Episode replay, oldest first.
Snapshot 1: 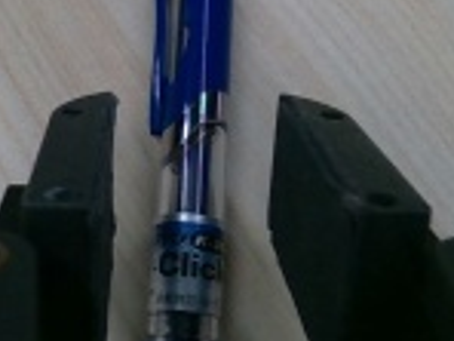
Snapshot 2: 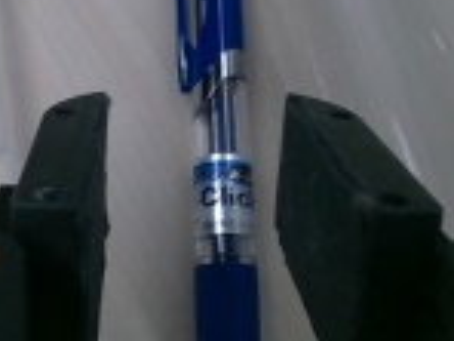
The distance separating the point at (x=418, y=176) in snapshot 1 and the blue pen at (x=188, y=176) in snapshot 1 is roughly 4.4 centimetres.
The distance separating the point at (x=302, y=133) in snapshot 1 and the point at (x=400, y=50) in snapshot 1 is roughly 5.9 centimetres.
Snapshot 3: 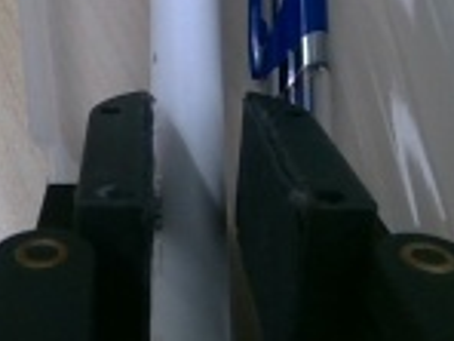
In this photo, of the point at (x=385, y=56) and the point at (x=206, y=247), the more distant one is the point at (x=385, y=56).
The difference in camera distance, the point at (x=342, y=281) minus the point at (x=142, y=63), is -5.8 centimetres.
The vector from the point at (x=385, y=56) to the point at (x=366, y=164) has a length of 2.2 centimetres.
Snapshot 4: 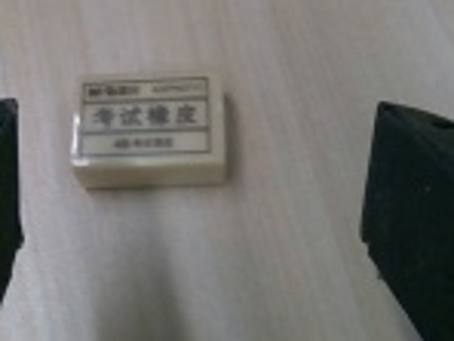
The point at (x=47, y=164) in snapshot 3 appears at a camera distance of 12.1 centimetres.
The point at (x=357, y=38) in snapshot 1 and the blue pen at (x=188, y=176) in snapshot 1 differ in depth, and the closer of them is the blue pen at (x=188, y=176) in snapshot 1.
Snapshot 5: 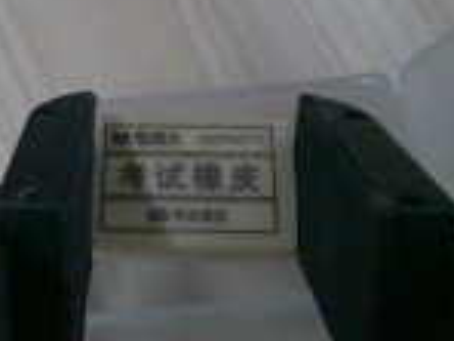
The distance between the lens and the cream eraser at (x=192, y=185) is 9.0 centimetres.
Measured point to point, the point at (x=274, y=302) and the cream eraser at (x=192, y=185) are 6.2 centimetres apart.
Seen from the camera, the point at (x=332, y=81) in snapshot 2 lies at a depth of 15.0 centimetres.
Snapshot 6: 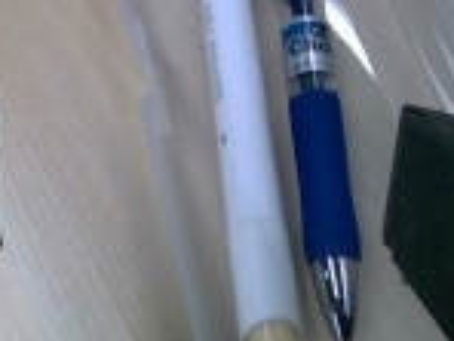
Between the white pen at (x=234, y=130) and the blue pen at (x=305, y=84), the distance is 2.0 centimetres.
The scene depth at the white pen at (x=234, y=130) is 15.5 centimetres.
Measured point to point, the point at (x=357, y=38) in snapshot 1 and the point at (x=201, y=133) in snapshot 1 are 4.1 centimetres apart.
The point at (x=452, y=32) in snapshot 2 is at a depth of 15.6 centimetres.
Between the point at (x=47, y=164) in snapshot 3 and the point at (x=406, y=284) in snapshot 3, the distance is 7.7 centimetres.
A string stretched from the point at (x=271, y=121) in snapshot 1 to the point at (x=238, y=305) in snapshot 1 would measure 3.5 centimetres.
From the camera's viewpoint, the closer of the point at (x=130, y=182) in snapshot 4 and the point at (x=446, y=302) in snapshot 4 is the point at (x=446, y=302) in snapshot 4.
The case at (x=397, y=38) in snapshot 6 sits 17.6 centimetres from the camera.
